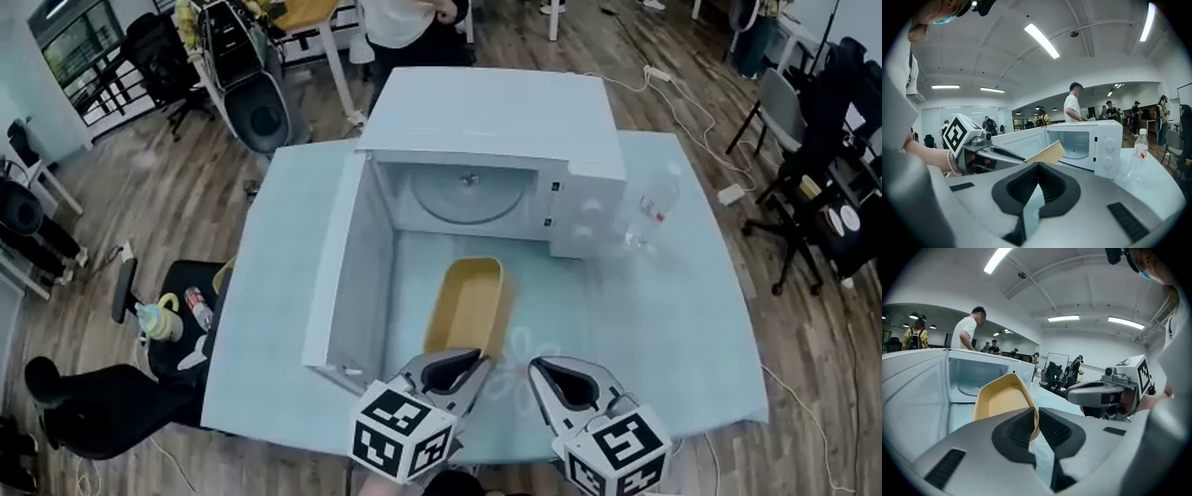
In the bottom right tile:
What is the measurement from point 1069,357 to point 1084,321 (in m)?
1.84

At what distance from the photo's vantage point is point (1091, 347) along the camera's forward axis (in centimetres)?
280.0

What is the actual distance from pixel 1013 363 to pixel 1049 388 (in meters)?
1.68

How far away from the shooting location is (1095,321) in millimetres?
2239

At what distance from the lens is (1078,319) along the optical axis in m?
1.98

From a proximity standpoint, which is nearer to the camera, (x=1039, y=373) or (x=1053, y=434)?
(x=1053, y=434)

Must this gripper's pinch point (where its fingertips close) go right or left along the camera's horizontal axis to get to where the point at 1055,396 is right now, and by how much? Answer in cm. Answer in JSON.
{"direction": "right", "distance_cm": 16.0}

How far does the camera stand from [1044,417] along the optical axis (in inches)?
3.52

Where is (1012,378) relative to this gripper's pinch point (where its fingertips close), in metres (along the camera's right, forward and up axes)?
(-0.067, 0.066, 0.037)

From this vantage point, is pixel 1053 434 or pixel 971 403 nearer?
pixel 1053 434

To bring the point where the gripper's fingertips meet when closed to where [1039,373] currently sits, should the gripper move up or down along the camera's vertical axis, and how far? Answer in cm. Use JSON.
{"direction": "up", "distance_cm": 4.4}

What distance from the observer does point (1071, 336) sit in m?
3.35

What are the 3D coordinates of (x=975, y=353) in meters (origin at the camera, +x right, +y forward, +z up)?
(-0.256, 0.246, 0.075)

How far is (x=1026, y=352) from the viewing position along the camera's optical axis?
473.1cm

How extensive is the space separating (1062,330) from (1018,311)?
2.38 meters

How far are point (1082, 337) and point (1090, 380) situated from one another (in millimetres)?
2082

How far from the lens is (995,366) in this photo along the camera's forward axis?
0.52 metres

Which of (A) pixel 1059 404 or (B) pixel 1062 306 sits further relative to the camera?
(B) pixel 1062 306

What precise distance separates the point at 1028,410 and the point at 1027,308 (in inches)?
161.45

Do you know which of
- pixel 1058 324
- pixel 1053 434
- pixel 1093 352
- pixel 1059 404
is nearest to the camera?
pixel 1053 434

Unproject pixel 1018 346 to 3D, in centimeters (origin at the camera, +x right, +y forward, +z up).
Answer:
(-137.5, 514.7, 191.7)

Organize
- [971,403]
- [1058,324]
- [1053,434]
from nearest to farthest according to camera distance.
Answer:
[1053,434], [971,403], [1058,324]

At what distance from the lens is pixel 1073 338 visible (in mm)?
3270

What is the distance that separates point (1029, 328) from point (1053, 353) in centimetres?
184.5

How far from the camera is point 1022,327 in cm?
307.4

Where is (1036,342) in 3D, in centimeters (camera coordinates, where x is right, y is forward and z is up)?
(-1.4, 405.8, 169.7)

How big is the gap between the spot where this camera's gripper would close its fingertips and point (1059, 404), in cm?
48.7
